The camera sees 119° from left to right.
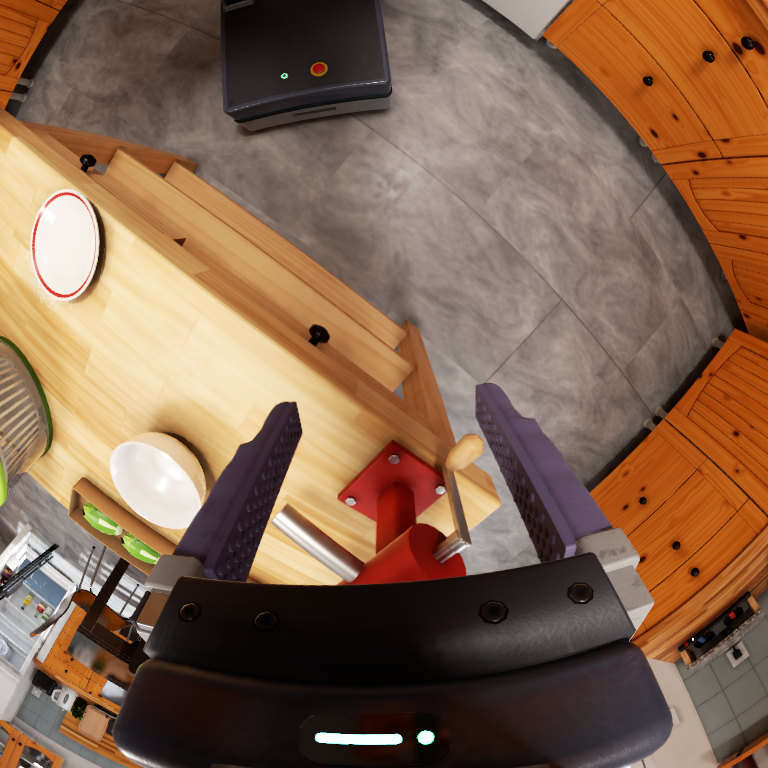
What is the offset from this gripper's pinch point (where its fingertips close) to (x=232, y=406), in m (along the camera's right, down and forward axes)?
(-0.179, 0.015, 0.243)

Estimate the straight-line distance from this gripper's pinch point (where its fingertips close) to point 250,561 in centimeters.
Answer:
9.3

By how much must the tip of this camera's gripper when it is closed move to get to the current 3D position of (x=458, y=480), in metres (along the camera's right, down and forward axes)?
(0.093, 0.110, 0.283)

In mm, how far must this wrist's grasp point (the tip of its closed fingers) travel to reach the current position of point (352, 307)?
978

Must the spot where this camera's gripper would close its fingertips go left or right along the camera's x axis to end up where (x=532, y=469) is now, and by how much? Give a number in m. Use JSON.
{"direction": "right", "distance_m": 0.042}

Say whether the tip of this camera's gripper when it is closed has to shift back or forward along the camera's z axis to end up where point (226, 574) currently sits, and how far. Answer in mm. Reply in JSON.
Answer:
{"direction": "back", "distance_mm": 89}

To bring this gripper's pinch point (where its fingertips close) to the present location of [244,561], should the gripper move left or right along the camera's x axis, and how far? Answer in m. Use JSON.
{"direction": "left", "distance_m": 0.041}

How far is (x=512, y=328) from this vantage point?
4.283 ft

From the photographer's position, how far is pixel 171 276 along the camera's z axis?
1.144 feet

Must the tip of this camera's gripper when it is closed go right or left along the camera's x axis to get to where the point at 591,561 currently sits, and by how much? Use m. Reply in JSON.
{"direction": "right", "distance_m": 0.036}

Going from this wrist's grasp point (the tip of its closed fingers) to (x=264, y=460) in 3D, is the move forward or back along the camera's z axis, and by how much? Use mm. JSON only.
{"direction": "back", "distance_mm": 48}

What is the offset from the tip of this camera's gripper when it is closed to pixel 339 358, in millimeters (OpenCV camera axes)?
(-67, -49, 374)

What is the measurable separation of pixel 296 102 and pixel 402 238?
0.569 m

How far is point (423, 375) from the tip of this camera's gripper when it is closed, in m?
0.663

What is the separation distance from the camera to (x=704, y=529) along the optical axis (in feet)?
2.760

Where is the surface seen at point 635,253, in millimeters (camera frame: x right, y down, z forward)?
(996, -517, 1170)

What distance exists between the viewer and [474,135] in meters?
1.033

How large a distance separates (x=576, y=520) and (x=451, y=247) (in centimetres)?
123.8

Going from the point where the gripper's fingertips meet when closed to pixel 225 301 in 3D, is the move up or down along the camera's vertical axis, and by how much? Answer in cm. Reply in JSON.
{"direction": "up", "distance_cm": 10.1}

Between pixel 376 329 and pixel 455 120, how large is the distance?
30.51 inches
